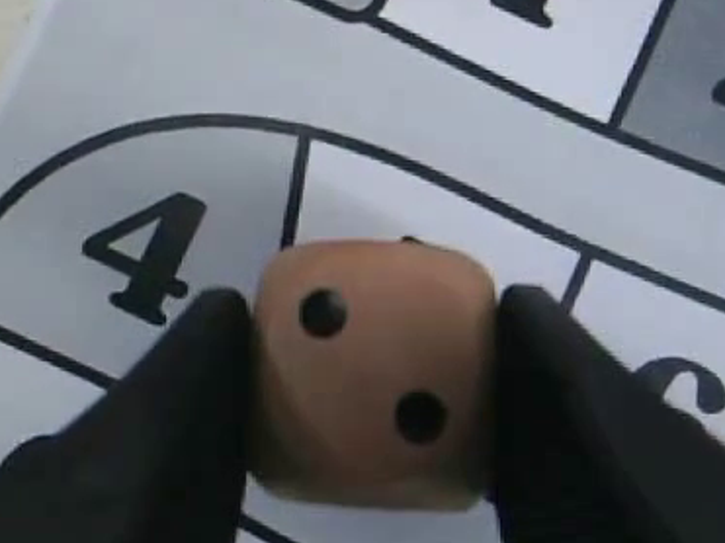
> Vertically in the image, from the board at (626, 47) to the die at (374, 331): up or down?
Down
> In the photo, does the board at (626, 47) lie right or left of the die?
Right
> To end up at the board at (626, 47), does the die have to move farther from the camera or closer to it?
Farther
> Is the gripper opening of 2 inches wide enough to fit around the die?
Yep
